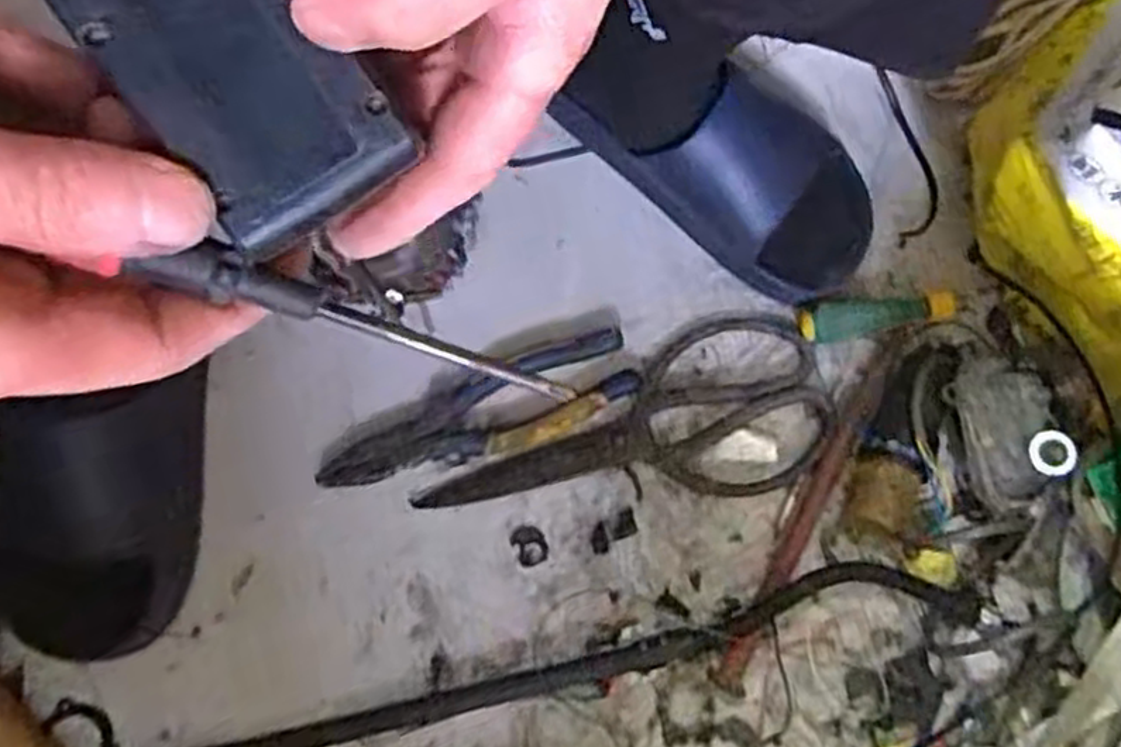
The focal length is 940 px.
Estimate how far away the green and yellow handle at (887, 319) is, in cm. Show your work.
Edge pixels: (796, 325), (959, 305)
True span parallel to the image plane ≈ 10.6 cm
Apparent span = √((959 − 796)² + (325 − 305)²) = 164 px
Depth = focal length × true span ÷ apparent span = 940 × 10.6 ÷ 164 = 60.8 cm
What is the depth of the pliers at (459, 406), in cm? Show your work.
Edge pixels: (323, 487), (613, 314)
True span parallel to the image plane ≈ 21.4 cm
Apparent span = √((613 − 323)² + (487 − 314)²) = 338 px
Depth = focal length × true span ÷ apparent span = 940 × 21.4 ÷ 338 = 59.5 cm
